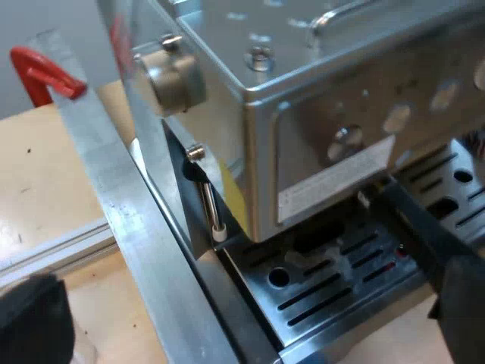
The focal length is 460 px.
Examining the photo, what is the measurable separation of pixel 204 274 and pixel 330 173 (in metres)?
0.230

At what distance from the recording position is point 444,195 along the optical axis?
17.97 inches

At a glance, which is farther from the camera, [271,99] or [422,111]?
[422,111]

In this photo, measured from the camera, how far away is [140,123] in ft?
1.314

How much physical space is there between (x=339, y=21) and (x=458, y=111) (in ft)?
0.362

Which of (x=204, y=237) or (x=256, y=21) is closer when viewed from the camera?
(x=256, y=21)

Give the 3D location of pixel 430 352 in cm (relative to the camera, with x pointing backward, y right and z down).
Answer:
(-42.5, 16.7, 14.6)

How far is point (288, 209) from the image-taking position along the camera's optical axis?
228 millimetres

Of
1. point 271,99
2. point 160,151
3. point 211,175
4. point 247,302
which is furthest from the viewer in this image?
point 247,302

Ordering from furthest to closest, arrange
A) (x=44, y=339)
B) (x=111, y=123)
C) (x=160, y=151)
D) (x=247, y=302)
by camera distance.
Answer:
1. (x=111, y=123)
2. (x=247, y=302)
3. (x=160, y=151)
4. (x=44, y=339)

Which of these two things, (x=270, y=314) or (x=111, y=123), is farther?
(x=111, y=123)

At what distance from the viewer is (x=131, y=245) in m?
0.444

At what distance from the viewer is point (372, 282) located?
0.407 metres

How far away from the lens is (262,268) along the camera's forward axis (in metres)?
0.417

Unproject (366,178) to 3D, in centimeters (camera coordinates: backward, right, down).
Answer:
(-24.9, 6.4, -0.8)

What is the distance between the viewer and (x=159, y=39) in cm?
21.9

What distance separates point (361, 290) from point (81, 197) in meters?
0.336

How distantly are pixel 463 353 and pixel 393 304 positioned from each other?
11.83 inches

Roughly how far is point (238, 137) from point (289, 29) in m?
0.046

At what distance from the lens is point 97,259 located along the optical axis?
0.490 m

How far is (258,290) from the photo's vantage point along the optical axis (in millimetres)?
404

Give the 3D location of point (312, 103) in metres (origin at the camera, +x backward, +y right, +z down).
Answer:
(-0.178, 0.025, -0.035)

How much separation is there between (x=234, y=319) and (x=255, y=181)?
8.93 inches
